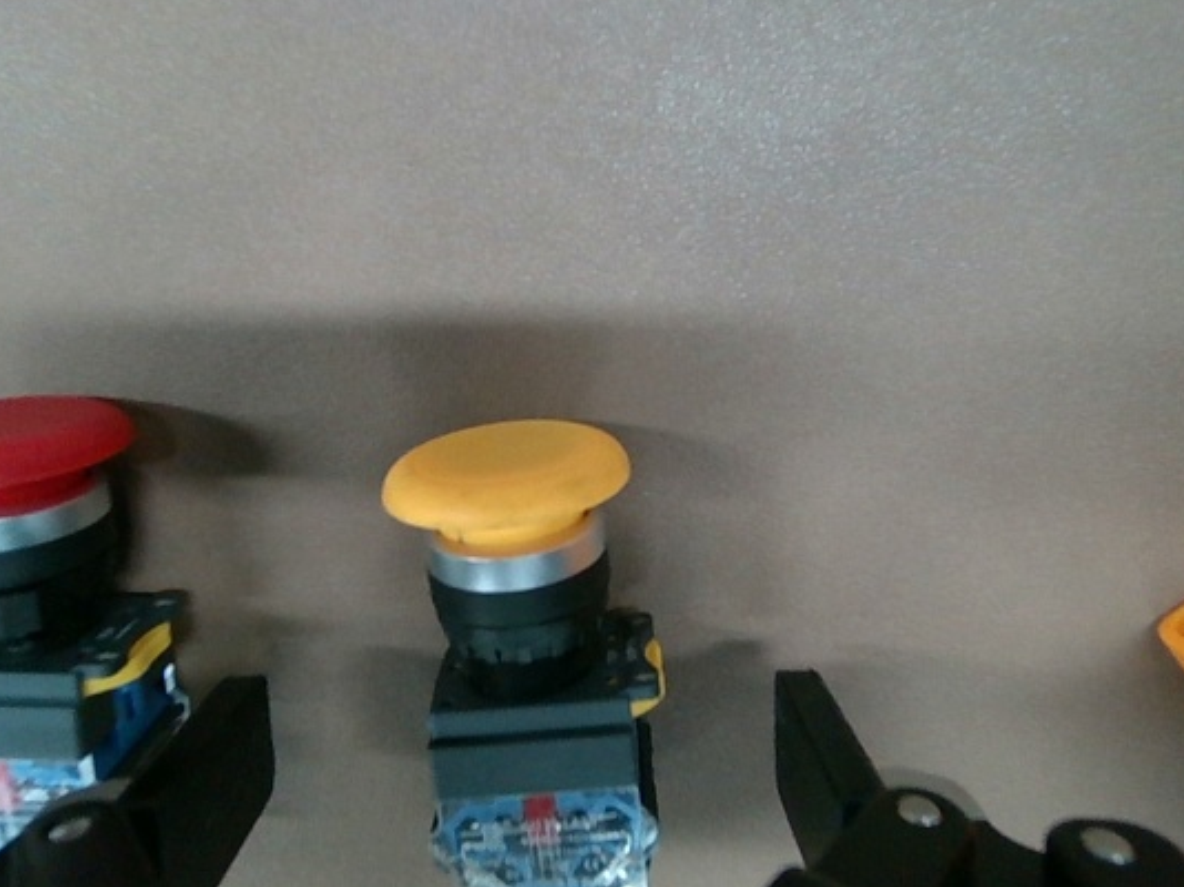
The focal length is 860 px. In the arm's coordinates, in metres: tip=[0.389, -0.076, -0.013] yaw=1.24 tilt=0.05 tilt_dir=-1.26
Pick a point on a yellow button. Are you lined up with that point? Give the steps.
Yellow button: at (497, 486)
Spot straight below the gripper: (522, 690)
Error right in the image ~ 0.000 m
Error up in the image ~ 0.049 m
Image right, in the arm's axes = (cos(yaw), sin(yaw)) = (cos(1.24), sin(1.24)) = (0.325, 0.946)
Image up, in the arm's axes = (-sin(yaw), cos(yaw)) = (-0.946, 0.325)
Move = error right * image right + error up * image up = 0.000 * (0.325, 0.946) + 0.049 * (-0.946, 0.325) = (-0.046, 0.016) m
Target = tip + move = (0.389, -0.076) + (-0.046, 0.016) = (0.343, -0.060) m
Distance to move = sqrt((-0.046)**2 + 0.016**2) = 0.049 m
Lined up (within 0.02 m)? 0.049 >= 0.02, so no
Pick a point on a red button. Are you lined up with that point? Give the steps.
Red button: at (14, 453)
Spot straight below the gripper: (522, 690)
Error right in the image ~ -0.074 m
Error up in the image ~ 0.054 m
Image right, in the arm's axes = (cos(yaw), sin(yaw)) = (cos(1.24), sin(1.24)) = (0.325, 0.946)
Image up, in the arm's axes = (-sin(yaw), cos(yaw)) = (-0.946, 0.325)
Move = error right * image right + error up * image up = -0.074 * (0.325, 0.946) + 0.054 * (-0.946, 0.325) = (-0.075, -0.052) m
Target = tip + move = (0.389, -0.076) + (-0.075, -0.052) = (0.314, -0.128) m
Distance to move = sqrt((-0.075)**2 + (-0.052)**2) = 0.091 m
Lined up (within 0.02 m)? 0.091 >= 0.02, so no
